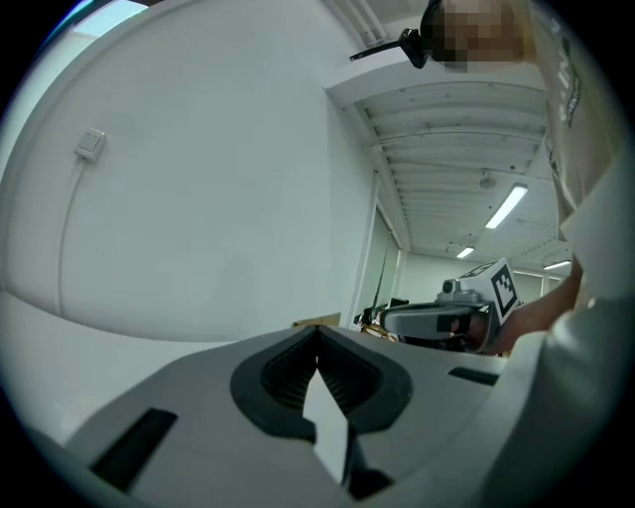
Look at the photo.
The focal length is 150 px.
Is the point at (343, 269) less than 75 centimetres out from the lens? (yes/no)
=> no
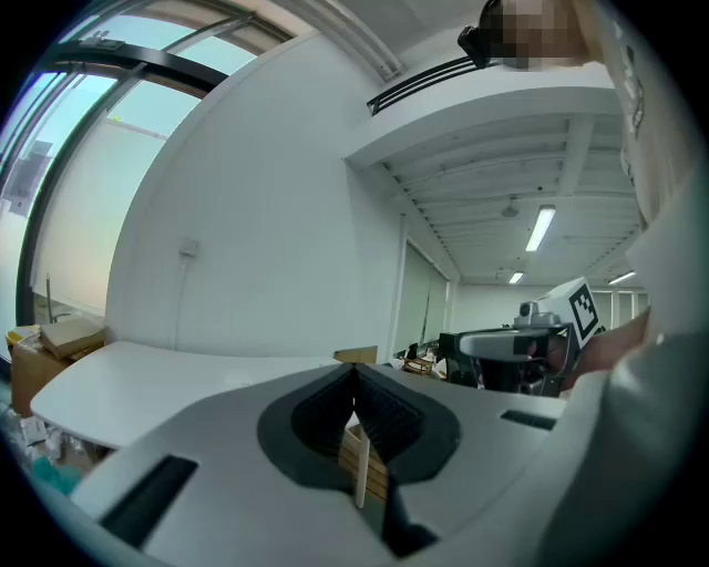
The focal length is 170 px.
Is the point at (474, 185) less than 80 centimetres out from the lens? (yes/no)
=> no
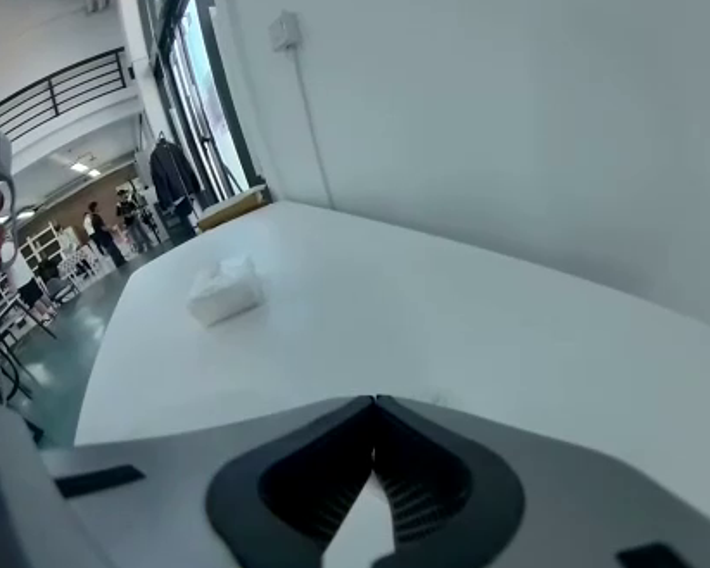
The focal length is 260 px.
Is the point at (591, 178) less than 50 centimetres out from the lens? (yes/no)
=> yes
